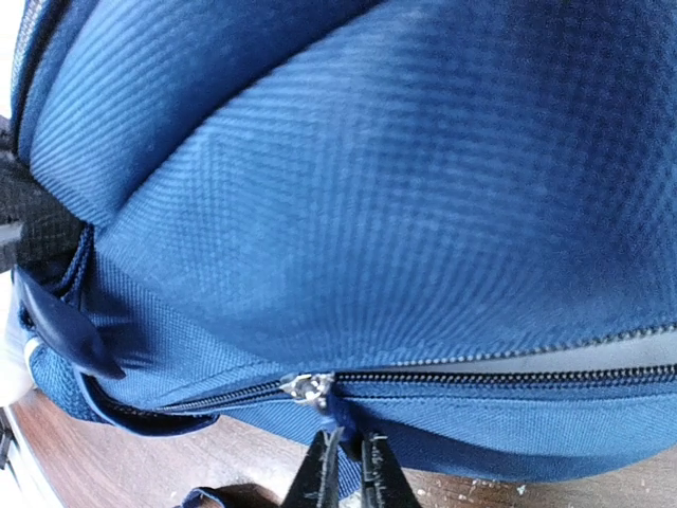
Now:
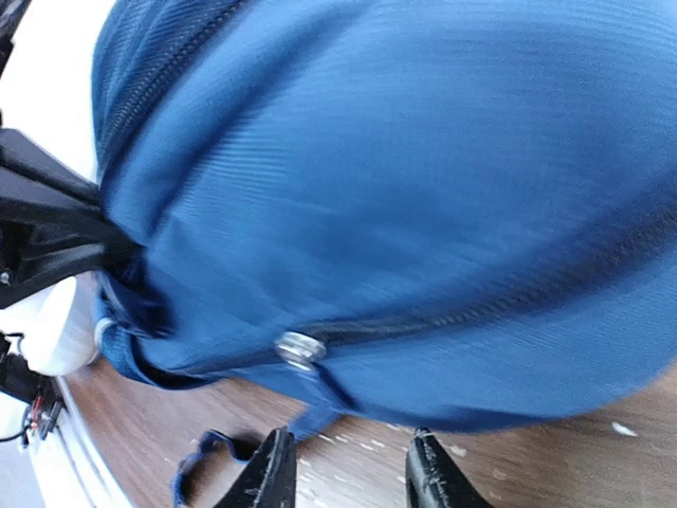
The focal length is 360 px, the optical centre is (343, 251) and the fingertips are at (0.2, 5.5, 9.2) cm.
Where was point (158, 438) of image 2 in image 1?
[126, 487]
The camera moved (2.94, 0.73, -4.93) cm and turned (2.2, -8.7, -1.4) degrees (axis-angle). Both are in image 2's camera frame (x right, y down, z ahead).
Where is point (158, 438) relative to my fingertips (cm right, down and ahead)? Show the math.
Match in image 1: (126, 487)
Lens distortion: too large to triangulate
Depth ≈ 22.6 cm
Right of the camera ≈ -14.4 cm
Down from the camera ≈ 14.4 cm
Offset = (right, down, depth) - fingertips = (-14.4, 14.4, 22.6) - (0.2, 5.5, 9.2) = (-14.6, 8.9, 13.4) cm
Between the fingers? no
